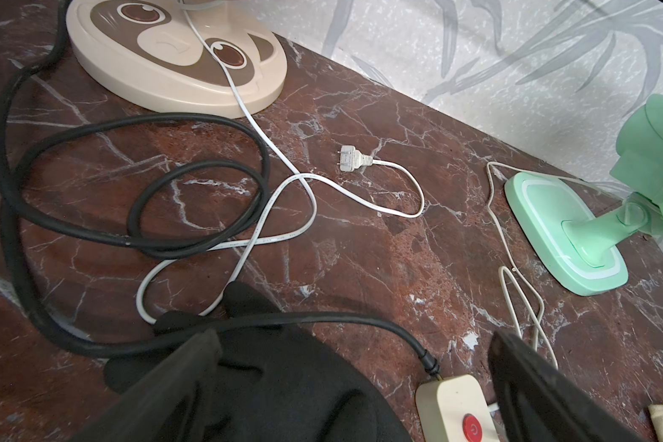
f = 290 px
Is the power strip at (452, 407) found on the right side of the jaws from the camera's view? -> Yes.
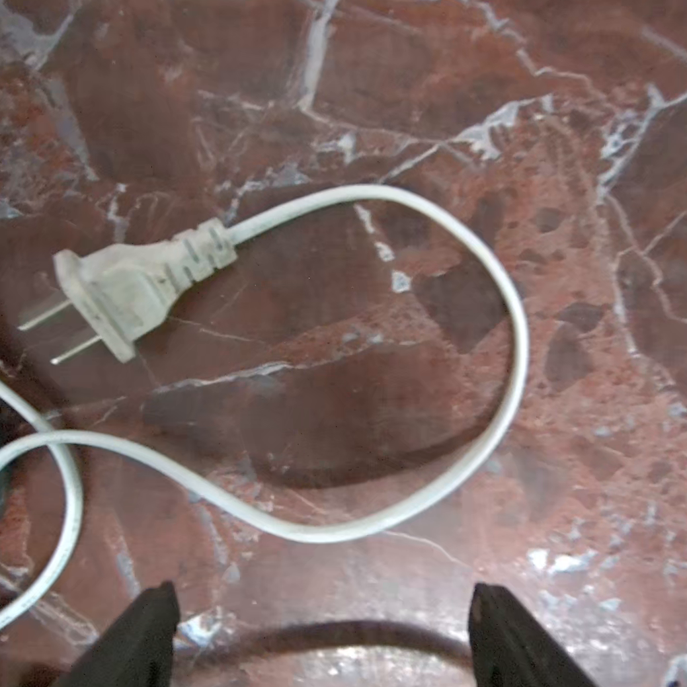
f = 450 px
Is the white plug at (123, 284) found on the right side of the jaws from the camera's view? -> No.
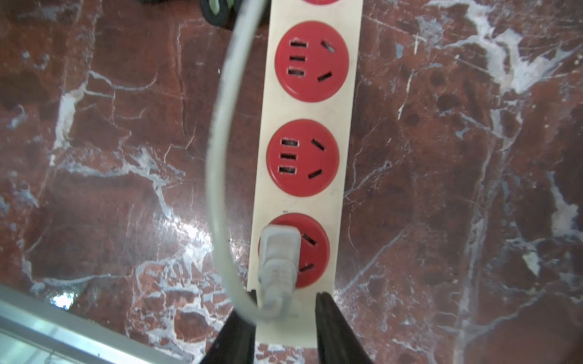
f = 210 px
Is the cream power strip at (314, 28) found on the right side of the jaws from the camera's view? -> Yes.
